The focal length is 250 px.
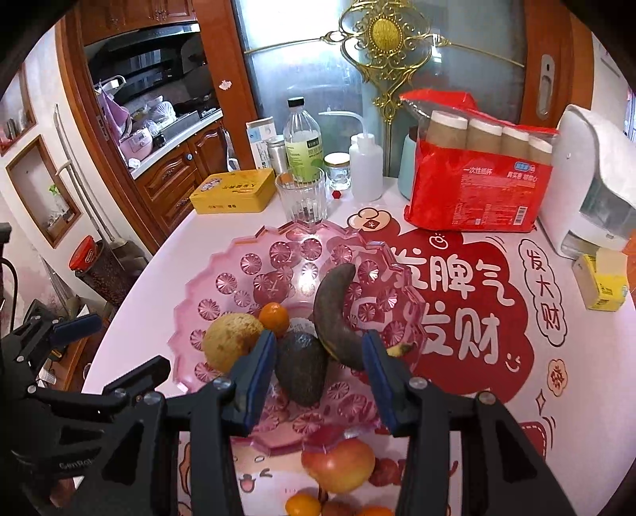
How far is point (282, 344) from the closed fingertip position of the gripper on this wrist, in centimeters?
11.9

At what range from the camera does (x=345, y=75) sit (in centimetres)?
38.4

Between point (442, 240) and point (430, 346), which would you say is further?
point (442, 240)

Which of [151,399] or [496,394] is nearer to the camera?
[151,399]

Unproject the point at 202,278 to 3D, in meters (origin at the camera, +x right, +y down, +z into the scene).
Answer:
(-0.152, 0.007, 0.292)

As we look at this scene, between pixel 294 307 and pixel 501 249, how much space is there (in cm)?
36.7

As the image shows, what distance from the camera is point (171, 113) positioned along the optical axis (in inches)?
43.19

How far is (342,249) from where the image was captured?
0.312 metres

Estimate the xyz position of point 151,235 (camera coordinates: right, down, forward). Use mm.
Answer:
(-861, -192, 1026)

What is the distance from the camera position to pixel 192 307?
27.1 cm

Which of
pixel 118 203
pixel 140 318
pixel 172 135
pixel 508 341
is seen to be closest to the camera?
pixel 508 341

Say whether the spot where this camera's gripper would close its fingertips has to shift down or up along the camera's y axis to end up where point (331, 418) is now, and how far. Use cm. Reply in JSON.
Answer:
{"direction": "down", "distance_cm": 9.1}

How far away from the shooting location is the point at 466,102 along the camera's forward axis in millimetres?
244

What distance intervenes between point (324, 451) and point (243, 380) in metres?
0.130

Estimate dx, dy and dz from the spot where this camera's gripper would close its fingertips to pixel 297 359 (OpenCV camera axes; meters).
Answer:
(-0.021, 0.046, 0.091)

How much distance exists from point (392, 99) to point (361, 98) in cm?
7.0

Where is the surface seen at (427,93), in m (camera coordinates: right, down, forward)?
(0.154, -0.257, 0.250)

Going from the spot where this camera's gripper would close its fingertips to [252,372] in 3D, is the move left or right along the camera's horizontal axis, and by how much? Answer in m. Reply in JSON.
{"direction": "left", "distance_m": 0.027}

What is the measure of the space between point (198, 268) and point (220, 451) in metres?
0.401

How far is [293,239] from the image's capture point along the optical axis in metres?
0.329

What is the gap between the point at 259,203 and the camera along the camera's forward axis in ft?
1.509

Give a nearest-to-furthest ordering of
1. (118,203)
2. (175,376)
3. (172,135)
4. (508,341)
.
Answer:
(175,376)
(508,341)
(118,203)
(172,135)

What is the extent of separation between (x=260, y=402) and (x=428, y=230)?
0.391m

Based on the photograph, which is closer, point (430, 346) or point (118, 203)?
point (430, 346)

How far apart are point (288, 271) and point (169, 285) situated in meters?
0.235

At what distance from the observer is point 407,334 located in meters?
0.217

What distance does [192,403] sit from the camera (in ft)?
0.227
